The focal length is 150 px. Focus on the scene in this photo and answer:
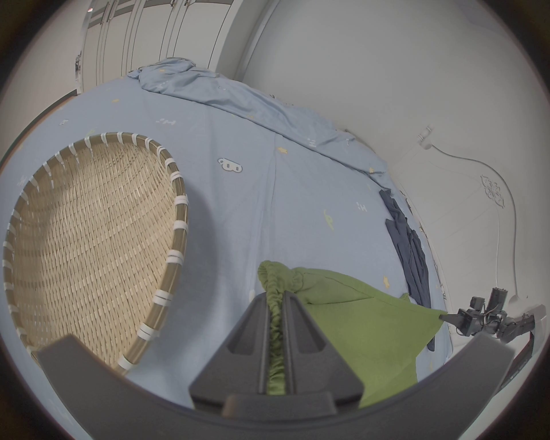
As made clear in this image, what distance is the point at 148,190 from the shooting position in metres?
0.16

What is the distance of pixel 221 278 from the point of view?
16.7 centimetres

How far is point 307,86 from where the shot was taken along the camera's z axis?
1.03 meters

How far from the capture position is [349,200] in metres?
0.42

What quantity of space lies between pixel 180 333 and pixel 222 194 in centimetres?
20.1

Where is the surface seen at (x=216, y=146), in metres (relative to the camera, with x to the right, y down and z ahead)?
(-0.130, -0.162, 0.293)

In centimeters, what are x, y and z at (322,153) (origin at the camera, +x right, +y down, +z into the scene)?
(18.0, -25.4, 52.0)

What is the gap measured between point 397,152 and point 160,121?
162.5 centimetres

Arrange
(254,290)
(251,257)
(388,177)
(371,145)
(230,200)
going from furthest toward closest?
(371,145) → (388,177) → (230,200) → (251,257) → (254,290)

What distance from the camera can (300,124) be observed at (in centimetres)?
49.8

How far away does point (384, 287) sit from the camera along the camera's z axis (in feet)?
0.95

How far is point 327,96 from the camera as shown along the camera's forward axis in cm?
108.6

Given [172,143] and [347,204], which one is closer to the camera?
[172,143]

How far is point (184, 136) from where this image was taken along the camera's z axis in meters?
0.27

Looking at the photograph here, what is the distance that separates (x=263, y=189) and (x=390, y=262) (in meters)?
0.41

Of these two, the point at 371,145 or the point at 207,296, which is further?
the point at 371,145

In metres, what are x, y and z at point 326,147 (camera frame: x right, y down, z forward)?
(0.200, -0.284, 0.529)

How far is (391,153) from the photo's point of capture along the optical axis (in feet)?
3.61

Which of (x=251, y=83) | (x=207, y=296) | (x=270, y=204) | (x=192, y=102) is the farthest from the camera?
(x=251, y=83)

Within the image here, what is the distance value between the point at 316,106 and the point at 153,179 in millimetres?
1549

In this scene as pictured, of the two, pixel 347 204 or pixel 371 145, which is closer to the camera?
pixel 347 204

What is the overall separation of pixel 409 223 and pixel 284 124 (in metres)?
0.82

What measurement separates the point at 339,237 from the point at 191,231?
28.1 cm
